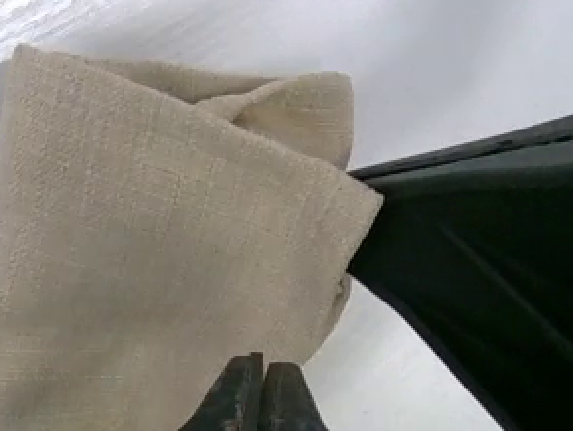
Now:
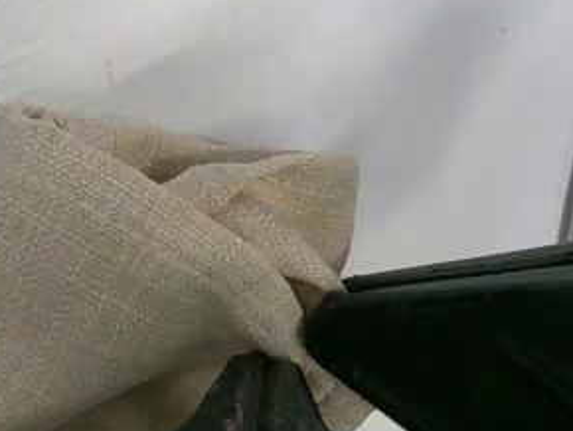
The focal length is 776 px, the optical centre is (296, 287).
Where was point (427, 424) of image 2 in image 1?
moved
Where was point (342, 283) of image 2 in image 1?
moved
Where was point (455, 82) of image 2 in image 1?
[517, 28]
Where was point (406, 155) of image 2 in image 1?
[467, 100]
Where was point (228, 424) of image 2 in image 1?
on the gripper
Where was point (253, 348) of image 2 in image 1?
moved
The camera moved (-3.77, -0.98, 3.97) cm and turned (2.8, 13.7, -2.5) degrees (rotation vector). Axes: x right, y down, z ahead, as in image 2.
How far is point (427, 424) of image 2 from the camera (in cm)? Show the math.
Same point in image 1: it moved, so can't triangulate
Estimated depth: about 13.9 cm
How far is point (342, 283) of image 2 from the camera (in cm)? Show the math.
Same point in image 1: it moved, so can't triangulate
Estimated depth: about 14.8 cm
